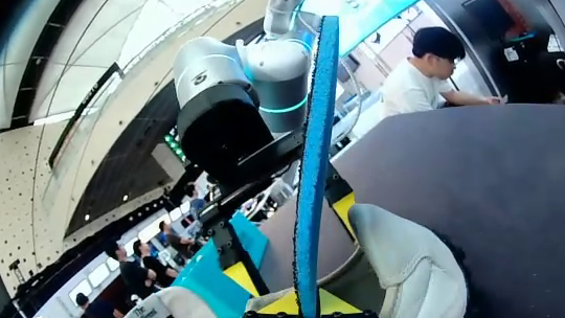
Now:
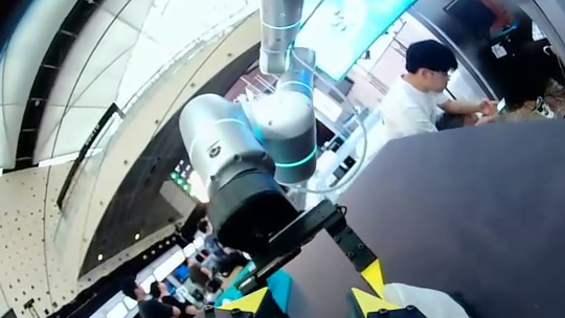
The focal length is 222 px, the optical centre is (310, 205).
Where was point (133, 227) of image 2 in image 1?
[122, 188]
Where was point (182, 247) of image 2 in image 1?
[169, 210]
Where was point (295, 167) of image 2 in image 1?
[283, 114]
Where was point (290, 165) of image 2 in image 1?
[278, 111]
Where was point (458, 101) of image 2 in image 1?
[462, 93]
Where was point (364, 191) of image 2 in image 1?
[354, 161]
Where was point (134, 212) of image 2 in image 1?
[124, 173]
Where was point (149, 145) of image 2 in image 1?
[145, 107]
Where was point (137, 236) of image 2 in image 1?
[125, 198]
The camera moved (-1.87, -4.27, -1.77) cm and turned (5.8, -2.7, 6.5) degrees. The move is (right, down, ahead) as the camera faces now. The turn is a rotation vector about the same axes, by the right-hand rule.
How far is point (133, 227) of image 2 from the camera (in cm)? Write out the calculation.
Same point in image 1: (122, 188)
Lens distortion: too large to triangulate
Estimated depth ≈ 555.2 cm
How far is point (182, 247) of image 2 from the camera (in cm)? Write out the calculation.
Same point in image 1: (169, 210)
Lens distortion: too large to triangulate
Estimated depth ≈ 640.6 cm
